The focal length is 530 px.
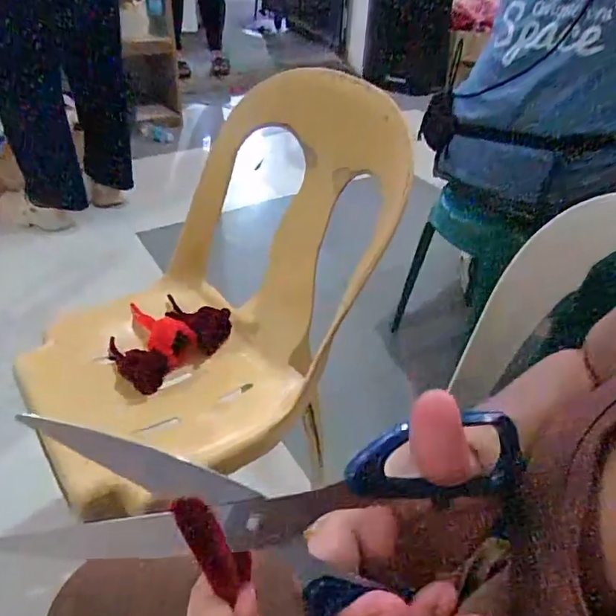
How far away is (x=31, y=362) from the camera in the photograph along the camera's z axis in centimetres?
74.9

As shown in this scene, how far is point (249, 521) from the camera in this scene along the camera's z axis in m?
0.174

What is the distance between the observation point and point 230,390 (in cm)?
78.2

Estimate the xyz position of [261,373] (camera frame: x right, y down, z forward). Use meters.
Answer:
(-0.072, 0.102, 0.817)

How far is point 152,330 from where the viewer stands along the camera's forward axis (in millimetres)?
799

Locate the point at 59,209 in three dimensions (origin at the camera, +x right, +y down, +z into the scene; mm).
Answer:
(-815, -323, 1731)

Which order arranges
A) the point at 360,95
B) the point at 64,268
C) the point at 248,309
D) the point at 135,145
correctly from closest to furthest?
the point at 360,95, the point at 248,309, the point at 64,268, the point at 135,145

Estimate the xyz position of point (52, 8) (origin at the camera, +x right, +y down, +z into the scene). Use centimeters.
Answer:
(-93.0, -109.0, 192.4)

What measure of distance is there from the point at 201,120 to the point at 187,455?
2.147 m

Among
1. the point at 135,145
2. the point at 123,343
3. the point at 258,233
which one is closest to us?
the point at 123,343

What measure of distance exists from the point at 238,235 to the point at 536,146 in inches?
46.57

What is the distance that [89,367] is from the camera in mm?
783

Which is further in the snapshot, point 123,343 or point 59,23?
point 59,23

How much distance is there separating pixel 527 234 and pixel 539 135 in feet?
0.707

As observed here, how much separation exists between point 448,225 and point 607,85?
0.404 metres

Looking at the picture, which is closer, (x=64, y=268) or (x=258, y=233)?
(x=64, y=268)

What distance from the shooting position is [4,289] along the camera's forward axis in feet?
5.433

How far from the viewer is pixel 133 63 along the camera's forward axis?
2.456 metres

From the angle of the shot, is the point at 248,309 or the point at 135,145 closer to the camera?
the point at 248,309

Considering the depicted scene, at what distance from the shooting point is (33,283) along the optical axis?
1.704m

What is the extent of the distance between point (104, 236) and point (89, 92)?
65.1cm

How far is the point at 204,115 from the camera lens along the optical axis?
249.7cm

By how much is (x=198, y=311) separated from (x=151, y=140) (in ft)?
5.784
